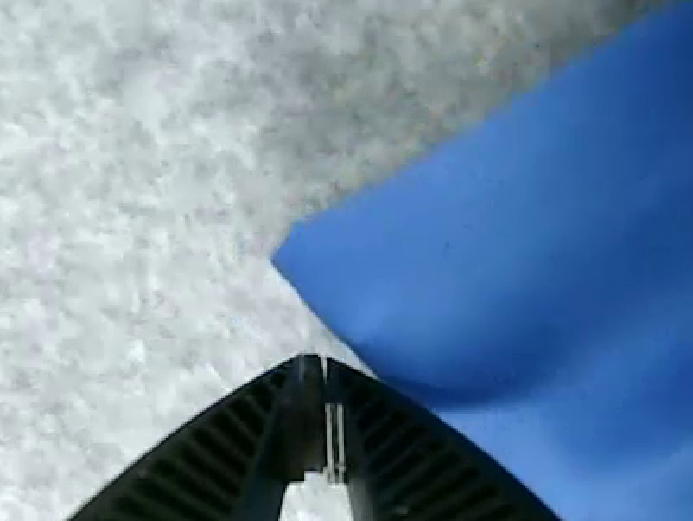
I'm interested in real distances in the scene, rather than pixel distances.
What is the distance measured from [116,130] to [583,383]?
8.9 centimetres

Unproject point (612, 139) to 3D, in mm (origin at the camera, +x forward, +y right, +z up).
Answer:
(112, 38, 17)

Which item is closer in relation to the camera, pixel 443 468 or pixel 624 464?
pixel 443 468

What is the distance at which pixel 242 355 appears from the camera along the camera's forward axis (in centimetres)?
13.7

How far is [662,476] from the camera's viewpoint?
0.152 metres

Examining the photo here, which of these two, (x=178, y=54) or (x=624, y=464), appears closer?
(x=178, y=54)

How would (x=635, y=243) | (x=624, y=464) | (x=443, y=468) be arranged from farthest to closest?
(x=624, y=464)
(x=635, y=243)
(x=443, y=468)

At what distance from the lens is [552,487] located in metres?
0.153

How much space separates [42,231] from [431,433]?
65 mm

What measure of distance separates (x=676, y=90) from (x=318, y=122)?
0.164ft

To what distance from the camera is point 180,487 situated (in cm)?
9.9

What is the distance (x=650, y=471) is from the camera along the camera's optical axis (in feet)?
0.496

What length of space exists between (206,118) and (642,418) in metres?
0.094

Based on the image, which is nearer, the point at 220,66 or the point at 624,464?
the point at 220,66

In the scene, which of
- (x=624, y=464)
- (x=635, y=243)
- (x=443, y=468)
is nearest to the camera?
(x=443, y=468)

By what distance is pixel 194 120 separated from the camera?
4.31 inches

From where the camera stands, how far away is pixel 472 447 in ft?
0.350

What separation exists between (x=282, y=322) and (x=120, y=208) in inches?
1.31

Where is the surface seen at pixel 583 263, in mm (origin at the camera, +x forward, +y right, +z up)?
(124, 38, -1)

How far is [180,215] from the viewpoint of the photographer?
0.119m

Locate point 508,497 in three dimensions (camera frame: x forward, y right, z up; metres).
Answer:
(0.096, 0.020, -0.029)

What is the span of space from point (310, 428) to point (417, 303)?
0.026 metres

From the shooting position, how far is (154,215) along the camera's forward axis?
0.118 m
